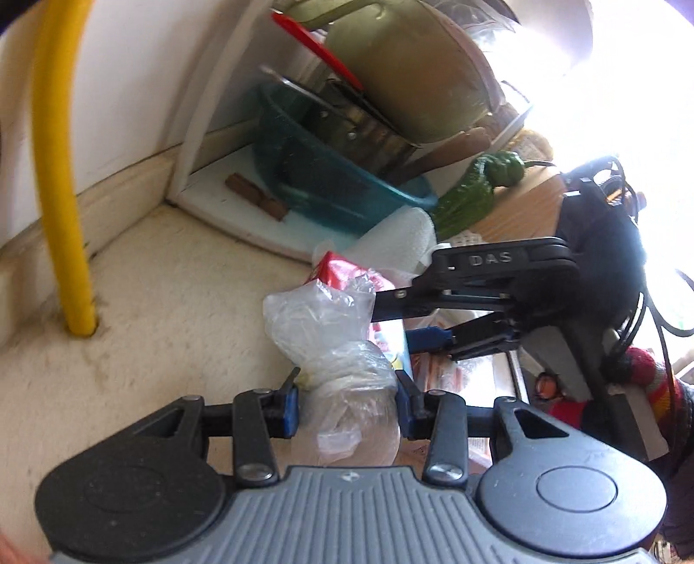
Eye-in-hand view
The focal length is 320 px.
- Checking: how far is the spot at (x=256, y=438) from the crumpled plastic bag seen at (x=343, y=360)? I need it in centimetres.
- Close to 6.0 centimetres.
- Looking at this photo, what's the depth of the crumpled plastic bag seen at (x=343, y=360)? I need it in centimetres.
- I'd say 12.7 centimetres.
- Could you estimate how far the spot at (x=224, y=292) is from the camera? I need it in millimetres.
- Its depth is about 205 millimetres.
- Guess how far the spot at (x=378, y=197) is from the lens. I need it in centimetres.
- 26.2 centimetres.
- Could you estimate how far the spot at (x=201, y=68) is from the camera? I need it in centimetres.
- Depth: 15.4 centimetres.
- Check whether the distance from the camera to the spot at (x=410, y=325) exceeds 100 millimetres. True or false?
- true
